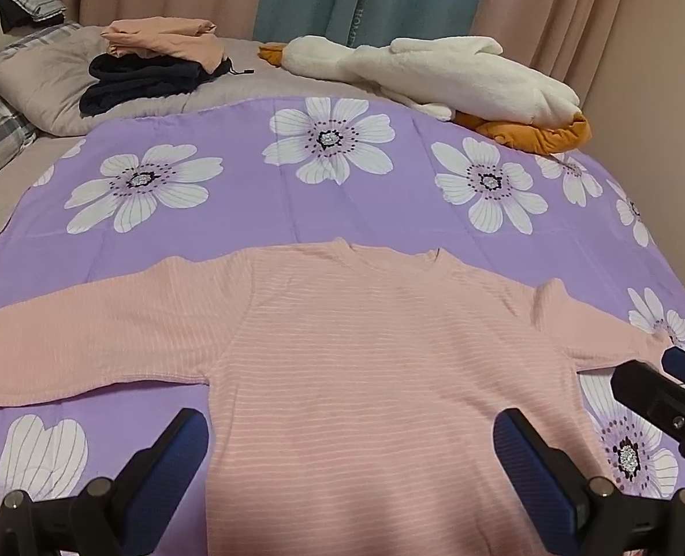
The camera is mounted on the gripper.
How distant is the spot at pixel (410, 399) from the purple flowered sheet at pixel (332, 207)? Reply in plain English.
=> It comes to 28.5 centimeters.
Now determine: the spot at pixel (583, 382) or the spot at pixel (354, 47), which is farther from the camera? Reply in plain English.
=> Looks like the spot at pixel (354, 47).
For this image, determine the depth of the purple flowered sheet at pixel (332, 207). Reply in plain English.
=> Somewhere near 47.1 centimeters.
